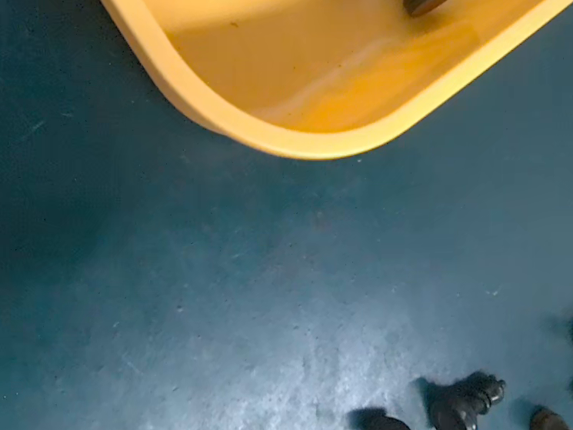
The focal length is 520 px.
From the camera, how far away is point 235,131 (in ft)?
0.386

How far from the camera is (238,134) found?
118mm

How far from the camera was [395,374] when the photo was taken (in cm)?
21.0

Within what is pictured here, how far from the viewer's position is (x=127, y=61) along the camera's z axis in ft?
0.562

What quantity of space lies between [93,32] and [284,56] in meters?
0.065

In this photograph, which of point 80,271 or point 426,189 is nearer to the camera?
point 80,271

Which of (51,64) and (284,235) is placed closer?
(51,64)

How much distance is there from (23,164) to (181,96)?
7.6 cm

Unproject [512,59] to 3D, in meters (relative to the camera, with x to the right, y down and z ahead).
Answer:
(0.099, -0.064, 0.230)

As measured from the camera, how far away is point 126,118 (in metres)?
0.171

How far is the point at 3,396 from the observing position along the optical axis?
15.9cm

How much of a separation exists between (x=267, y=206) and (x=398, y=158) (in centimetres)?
5.9

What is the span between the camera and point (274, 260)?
191 millimetres

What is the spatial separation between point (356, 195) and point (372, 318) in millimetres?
46

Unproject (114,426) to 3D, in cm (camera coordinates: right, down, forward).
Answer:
(-5.8, 6.6, 17.1)

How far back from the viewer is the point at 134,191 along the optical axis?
0.173 meters

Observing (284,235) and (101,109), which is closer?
(101,109)

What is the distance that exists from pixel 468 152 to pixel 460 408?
97mm

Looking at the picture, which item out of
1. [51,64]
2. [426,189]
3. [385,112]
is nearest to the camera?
[385,112]

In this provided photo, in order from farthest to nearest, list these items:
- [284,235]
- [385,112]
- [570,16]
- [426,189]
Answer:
1. [570,16]
2. [426,189]
3. [284,235]
4. [385,112]

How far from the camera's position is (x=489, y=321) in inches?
8.92

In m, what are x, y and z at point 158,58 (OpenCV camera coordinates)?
(-0.028, -0.031, 0.111)
